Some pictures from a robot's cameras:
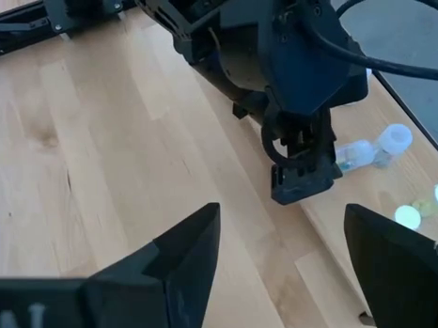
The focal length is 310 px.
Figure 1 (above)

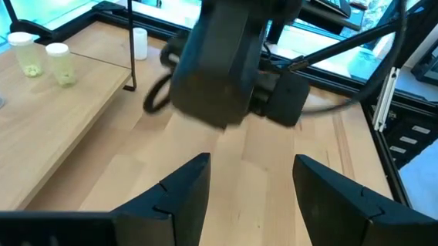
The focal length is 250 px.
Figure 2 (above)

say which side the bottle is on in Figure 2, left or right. Left.
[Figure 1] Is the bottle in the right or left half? Right.
